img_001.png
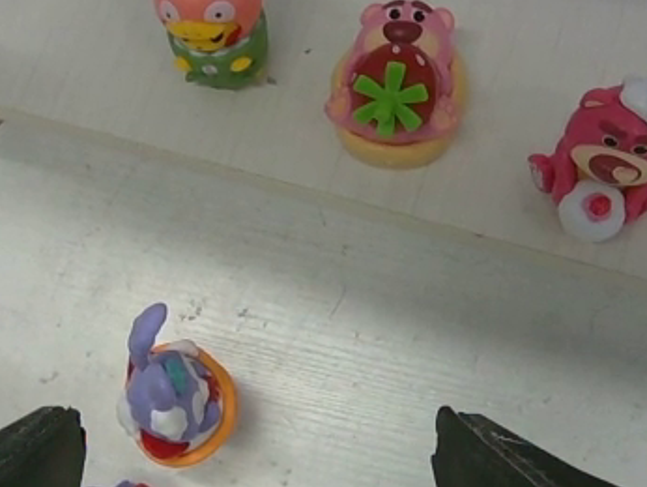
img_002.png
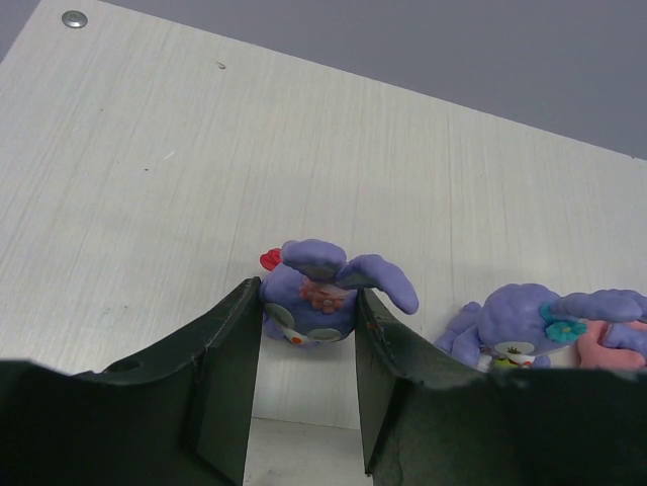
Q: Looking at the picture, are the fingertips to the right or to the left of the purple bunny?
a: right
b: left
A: b
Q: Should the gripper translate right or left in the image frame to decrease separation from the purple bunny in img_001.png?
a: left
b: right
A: a
